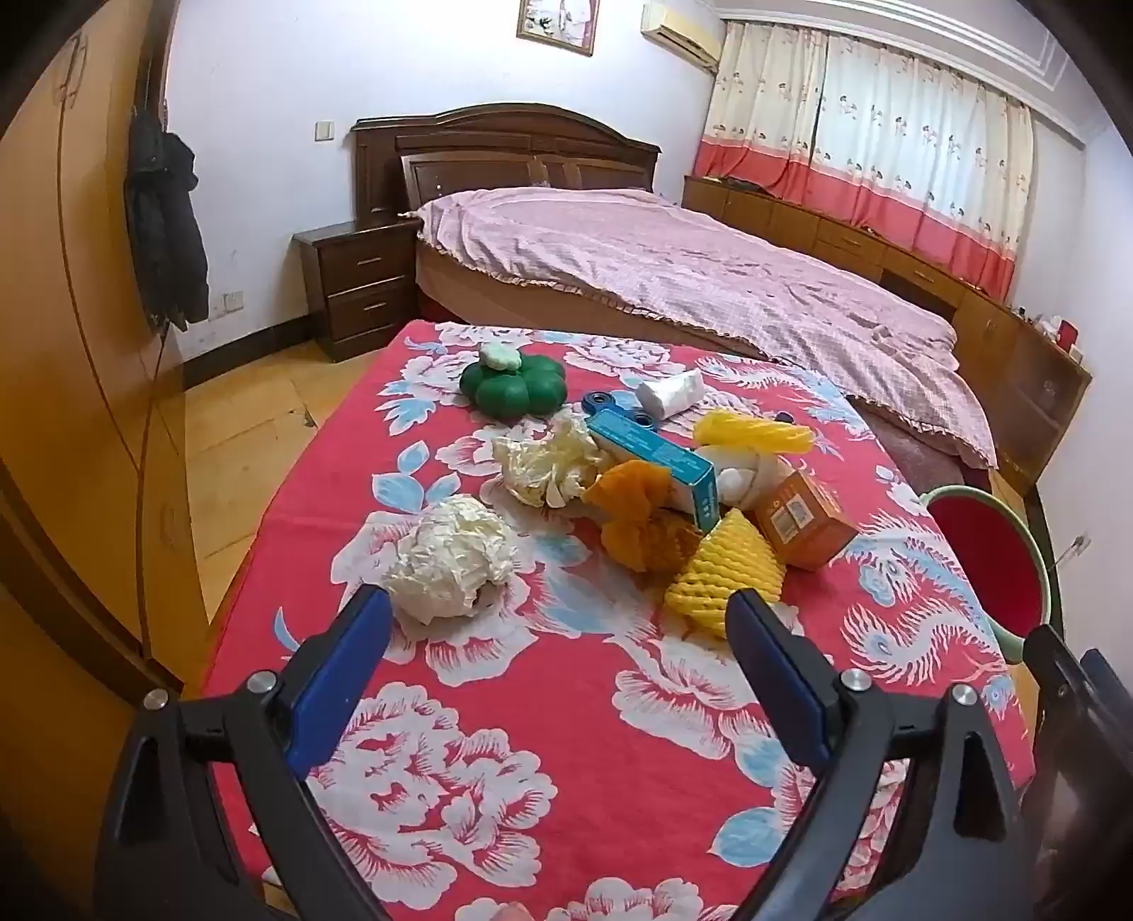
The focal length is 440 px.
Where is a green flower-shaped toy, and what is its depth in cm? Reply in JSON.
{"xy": [509, 385], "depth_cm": 35.2}
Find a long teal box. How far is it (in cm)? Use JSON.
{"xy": [615, 433], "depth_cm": 25.7}
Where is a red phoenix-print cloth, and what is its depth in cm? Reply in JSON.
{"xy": [568, 753], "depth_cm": 16.9}
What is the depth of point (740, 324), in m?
0.844
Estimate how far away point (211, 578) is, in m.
0.765
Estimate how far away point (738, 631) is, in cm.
10.1
